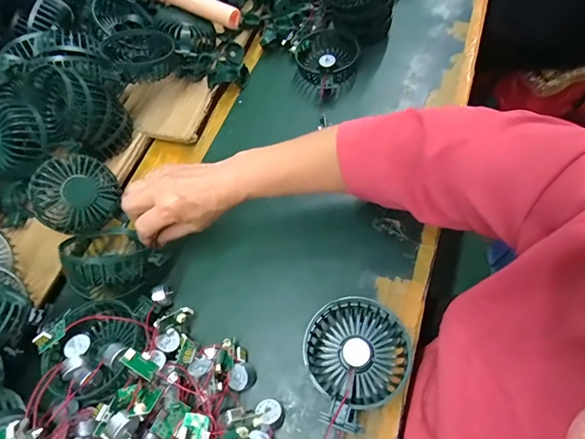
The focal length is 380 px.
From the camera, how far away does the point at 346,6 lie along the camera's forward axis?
53.6 centimetres

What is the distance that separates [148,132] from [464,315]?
444mm

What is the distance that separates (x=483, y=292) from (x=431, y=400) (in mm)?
128

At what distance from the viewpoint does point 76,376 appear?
34.3 centimetres

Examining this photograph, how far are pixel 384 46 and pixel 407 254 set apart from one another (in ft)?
1.168

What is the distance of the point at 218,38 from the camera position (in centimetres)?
58.0

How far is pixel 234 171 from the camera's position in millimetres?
374

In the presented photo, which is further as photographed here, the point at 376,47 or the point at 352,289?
the point at 376,47

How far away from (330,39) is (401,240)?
0.339m

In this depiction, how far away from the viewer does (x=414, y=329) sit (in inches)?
14.59

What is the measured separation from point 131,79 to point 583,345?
51.8 centimetres

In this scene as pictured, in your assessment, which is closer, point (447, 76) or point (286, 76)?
point (447, 76)

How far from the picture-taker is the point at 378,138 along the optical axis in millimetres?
337

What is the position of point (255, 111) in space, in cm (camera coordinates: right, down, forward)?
(-5.3, -15.5, 55.2)

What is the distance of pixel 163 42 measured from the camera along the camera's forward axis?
51.2cm

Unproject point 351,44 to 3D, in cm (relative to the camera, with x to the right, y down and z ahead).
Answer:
(8.7, -26.1, 57.1)

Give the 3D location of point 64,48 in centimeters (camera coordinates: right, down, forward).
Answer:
(-29.0, -21.7, 48.6)

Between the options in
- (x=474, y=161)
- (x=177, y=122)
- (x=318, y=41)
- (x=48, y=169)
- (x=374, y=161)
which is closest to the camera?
(x=474, y=161)

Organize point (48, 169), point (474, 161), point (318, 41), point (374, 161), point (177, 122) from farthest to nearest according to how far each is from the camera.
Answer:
point (318, 41) > point (177, 122) > point (48, 169) > point (374, 161) > point (474, 161)

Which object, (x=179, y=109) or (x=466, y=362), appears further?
(x=179, y=109)

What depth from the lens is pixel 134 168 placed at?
509 mm

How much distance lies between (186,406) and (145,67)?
0.392 m

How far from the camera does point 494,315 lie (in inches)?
11.49
